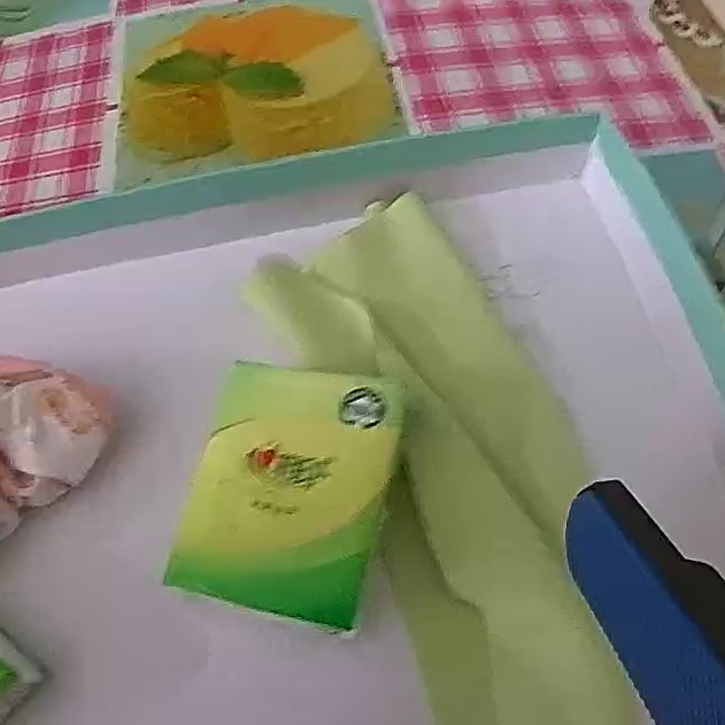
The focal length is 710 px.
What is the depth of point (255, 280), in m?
0.22
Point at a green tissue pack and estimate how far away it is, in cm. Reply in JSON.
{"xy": [290, 488], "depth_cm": 16.1}
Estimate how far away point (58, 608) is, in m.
0.17
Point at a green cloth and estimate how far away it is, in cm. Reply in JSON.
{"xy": [514, 654], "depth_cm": 14.5}
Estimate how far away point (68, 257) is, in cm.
23.1
